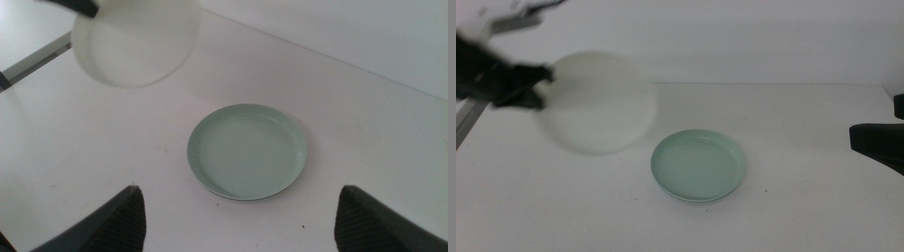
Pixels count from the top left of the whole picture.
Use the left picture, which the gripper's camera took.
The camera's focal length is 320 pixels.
How far do the arm's fingertips sit from the green bowl at (246, 152)? I need it in centimeters. Format: JSON
Answer:
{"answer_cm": 39.8}
